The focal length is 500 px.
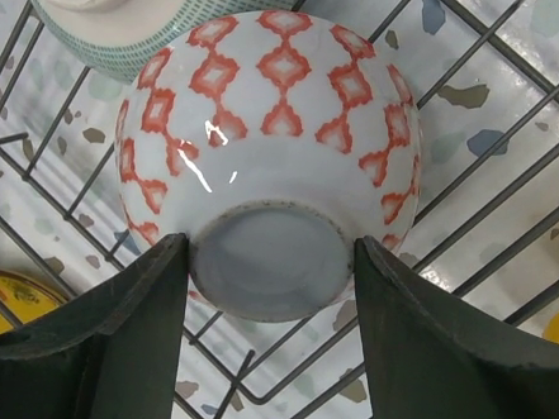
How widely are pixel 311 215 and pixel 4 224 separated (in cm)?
16.6

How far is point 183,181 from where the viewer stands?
14.6 cm

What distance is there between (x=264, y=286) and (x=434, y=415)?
0.078 metres

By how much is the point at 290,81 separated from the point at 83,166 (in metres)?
0.170

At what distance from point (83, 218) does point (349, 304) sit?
0.156m

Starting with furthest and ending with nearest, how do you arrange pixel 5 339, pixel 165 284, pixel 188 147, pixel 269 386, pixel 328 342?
pixel 269 386 > pixel 328 342 > pixel 188 147 > pixel 165 284 > pixel 5 339

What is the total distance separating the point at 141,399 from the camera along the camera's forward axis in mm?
97

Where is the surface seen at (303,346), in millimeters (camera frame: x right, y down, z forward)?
(12, 71, 262)

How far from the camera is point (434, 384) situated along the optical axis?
7.8 cm

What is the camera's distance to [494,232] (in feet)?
0.700

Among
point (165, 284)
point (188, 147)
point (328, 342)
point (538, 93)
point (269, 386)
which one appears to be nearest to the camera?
point (165, 284)

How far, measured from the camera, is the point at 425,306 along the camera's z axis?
3.62 inches

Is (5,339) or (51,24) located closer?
(5,339)

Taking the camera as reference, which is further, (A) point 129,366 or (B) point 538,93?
(B) point 538,93

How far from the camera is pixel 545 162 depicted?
0.188 metres

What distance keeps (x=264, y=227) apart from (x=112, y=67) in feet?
0.277

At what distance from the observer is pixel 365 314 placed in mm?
135

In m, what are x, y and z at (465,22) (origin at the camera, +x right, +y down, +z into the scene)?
(0.073, -0.074, 0.192)

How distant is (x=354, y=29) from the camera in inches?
8.10

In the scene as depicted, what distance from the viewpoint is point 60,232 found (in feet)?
0.955

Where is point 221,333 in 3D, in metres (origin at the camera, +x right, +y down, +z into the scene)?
(-0.032, 0.068, 0.275)

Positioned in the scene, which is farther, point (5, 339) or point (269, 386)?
point (269, 386)
